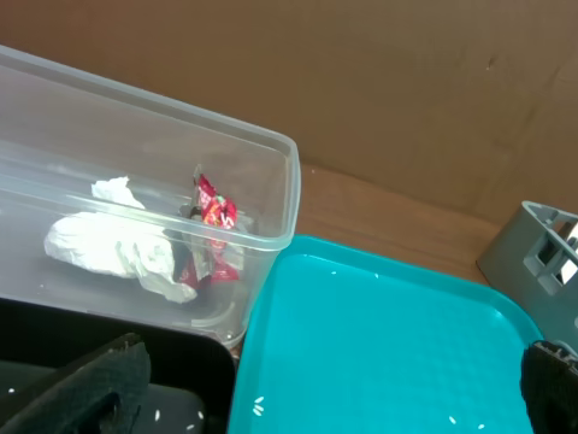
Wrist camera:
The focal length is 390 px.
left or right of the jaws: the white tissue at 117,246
left
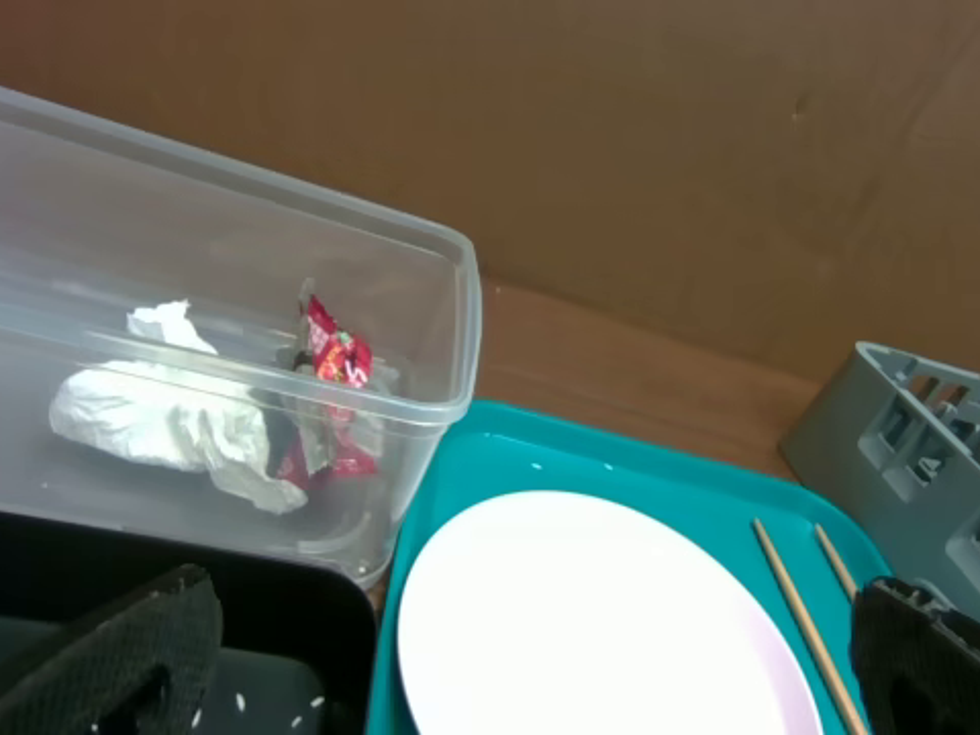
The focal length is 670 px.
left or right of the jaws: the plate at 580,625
right
